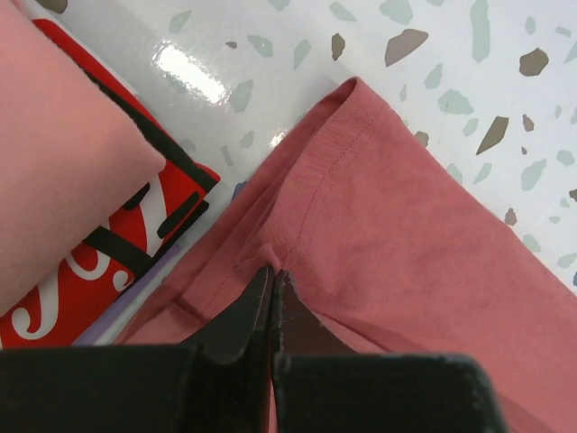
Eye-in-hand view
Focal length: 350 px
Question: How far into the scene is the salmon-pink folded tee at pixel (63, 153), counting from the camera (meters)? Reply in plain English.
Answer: The camera is separated from the salmon-pink folded tee at pixel (63, 153) by 0.084 m.

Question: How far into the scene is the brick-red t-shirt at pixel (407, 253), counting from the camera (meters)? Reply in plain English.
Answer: The camera is separated from the brick-red t-shirt at pixel (407, 253) by 0.194 m.

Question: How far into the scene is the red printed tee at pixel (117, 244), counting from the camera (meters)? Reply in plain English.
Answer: The camera is separated from the red printed tee at pixel (117, 244) by 0.121 m.

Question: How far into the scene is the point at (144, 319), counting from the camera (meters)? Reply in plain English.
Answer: The camera is separated from the point at (144, 319) by 0.177 m.

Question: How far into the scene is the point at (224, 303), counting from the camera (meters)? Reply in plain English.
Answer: The camera is separated from the point at (224, 303) by 0.173 m.

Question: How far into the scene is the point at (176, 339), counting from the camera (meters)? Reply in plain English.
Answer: The camera is separated from the point at (176, 339) by 0.176 m.

